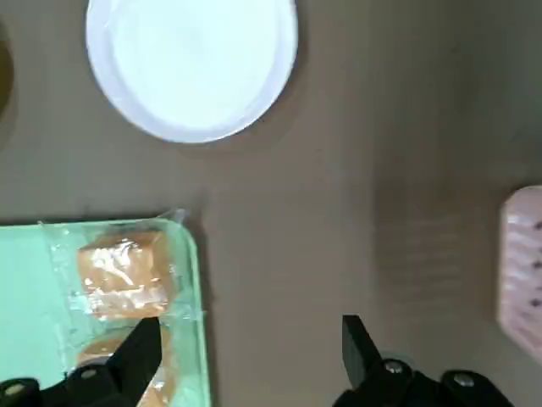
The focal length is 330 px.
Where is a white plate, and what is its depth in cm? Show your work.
Position in the image: (190, 69)
Edge pixels: (93, 71), (290, 71)
Size in the image = 290 − 93 = 197 px
Actual size ≈ 17.7 cm
Distance from the camera = focal length × actual size ÷ size in the image = 330 × 17.7 ÷ 197 = 29.6 cm
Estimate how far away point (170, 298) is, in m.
0.302
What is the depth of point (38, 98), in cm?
31.2
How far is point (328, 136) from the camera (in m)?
0.313
